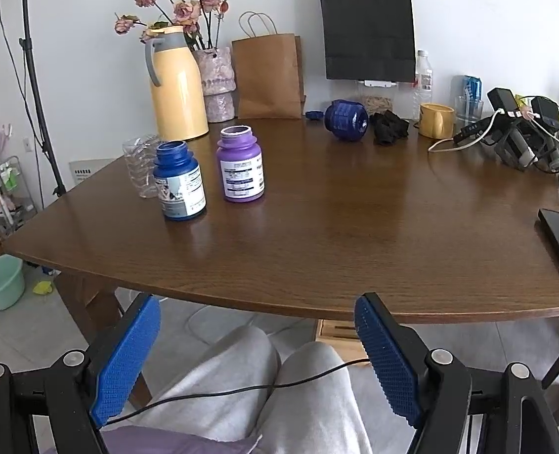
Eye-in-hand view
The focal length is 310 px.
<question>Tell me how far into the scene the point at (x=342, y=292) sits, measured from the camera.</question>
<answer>Around 26.8 centimeters.</answer>
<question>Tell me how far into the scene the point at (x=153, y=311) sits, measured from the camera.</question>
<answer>Around 10.4 centimeters.</answer>
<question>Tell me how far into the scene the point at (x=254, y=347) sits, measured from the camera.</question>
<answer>Around 46.1 centimeters.</answer>
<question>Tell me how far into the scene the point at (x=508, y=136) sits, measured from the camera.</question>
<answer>Around 52.1 centimeters.</answer>
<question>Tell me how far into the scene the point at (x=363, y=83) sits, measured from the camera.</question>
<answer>Around 74.2 centimeters.</answer>
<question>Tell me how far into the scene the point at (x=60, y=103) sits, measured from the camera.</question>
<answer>Around 106.4 centimeters.</answer>
